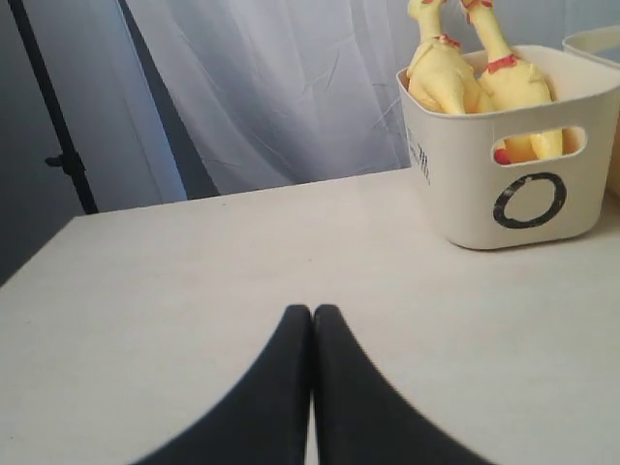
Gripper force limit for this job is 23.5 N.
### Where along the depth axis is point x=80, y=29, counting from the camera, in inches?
About 38.5 inches.

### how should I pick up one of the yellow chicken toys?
Grip it gently by the neck and lift it straight up, since it looks soft and squeezable.

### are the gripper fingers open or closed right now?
They look closed, with the two tips together.

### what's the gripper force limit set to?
23.5 N

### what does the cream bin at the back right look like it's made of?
Smooth molded plastic.

